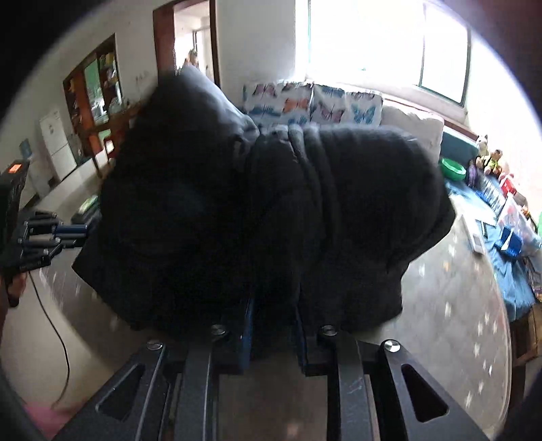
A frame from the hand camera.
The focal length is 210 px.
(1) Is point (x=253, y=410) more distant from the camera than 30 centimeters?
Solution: No.
